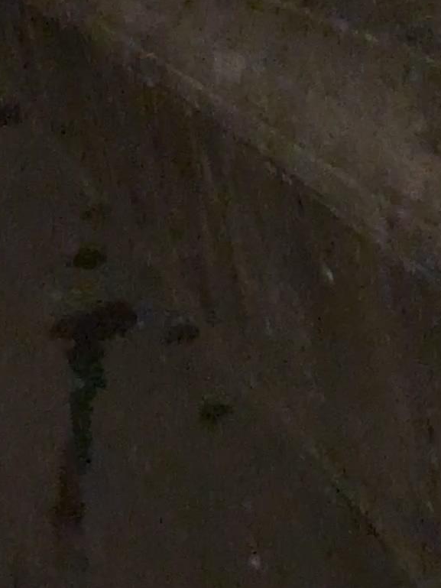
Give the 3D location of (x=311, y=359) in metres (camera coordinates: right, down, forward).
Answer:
(0.14, 0.10, 1.88)

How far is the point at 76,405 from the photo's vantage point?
238cm

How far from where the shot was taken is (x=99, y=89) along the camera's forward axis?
9.10ft

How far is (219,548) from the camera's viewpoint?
1.92 metres

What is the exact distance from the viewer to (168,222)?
2518 millimetres

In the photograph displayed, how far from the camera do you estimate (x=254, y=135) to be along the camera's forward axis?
6.12ft

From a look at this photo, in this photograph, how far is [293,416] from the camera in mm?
2060

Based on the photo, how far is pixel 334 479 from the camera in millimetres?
1972

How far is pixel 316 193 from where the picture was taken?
65.3 inches

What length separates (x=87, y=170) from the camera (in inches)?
119

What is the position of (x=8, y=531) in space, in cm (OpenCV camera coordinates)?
(-36, 40, 205)
